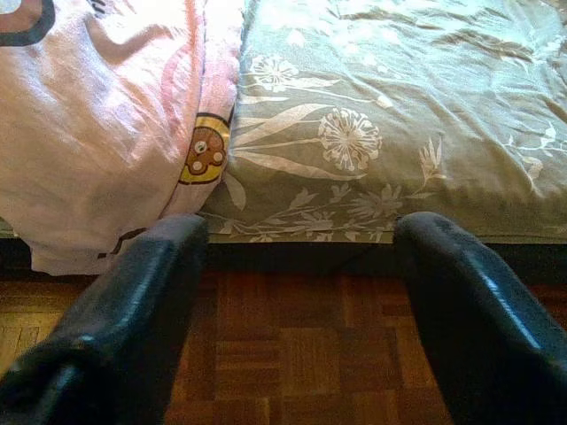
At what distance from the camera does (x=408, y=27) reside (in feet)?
1.943

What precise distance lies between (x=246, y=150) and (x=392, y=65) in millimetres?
275

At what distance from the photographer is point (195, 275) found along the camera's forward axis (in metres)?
0.088

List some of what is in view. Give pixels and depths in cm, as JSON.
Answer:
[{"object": "bed", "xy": [372, 159], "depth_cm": 47.2}, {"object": "parquet floor", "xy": [301, 355], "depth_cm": 78.1}]

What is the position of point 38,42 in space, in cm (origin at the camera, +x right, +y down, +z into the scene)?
(-22.6, -15.4, 33.2)

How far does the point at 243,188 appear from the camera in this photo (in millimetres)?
455

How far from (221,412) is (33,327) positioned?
383 millimetres

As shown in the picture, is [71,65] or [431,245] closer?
[431,245]

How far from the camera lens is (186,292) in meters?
0.081

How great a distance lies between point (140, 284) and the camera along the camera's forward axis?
0.205ft

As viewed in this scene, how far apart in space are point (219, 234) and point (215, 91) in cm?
21.6

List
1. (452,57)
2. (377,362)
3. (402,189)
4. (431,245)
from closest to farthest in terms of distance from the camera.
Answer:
1. (431,245)
2. (402,189)
3. (452,57)
4. (377,362)

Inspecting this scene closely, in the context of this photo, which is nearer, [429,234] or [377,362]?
[429,234]

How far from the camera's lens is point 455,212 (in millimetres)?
508

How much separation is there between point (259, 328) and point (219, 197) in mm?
417

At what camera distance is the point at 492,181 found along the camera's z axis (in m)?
0.502

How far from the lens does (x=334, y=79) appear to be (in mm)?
475

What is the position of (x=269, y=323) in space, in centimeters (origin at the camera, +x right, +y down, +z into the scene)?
(-2.4, 25.8, 78.7)
